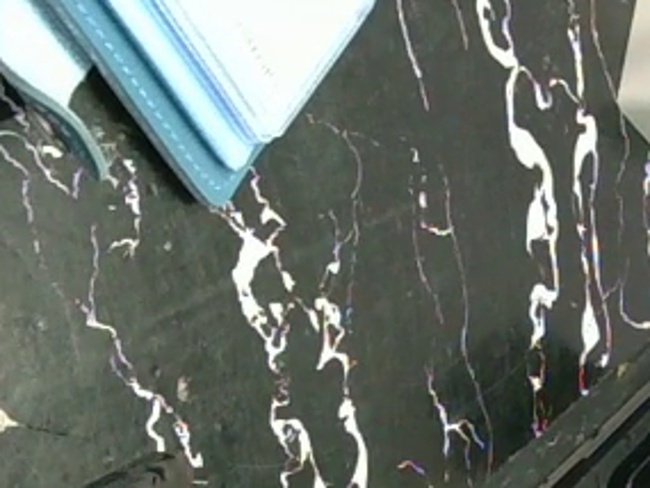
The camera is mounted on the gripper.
Prompt: Which is the more faraway one, the spot at <190, 286> or the spot at <623, 245>?
Response: the spot at <623, 245>

Prompt: Which is the more faraway one, the spot at <252, 167> or the spot at <133, 35>?
Response: the spot at <252, 167>

Prompt: Which is the more faraway one, the spot at <541, 12> or the spot at <199, 482>?
Response: the spot at <541, 12>

Prompt: How far off is the spot at <457, 128> from whoever took this picture? Use centimetres.
Response: 32.0cm

Prompt: Any idea how far the spot at <199, 482> is from the spot at <623, 245>? Use centimetres.
Response: 24.2cm

Prompt: Give the 3D distance separating the spot at <133, 35> and the spot at <252, 167>. Use centimetres.
Response: 4.9cm

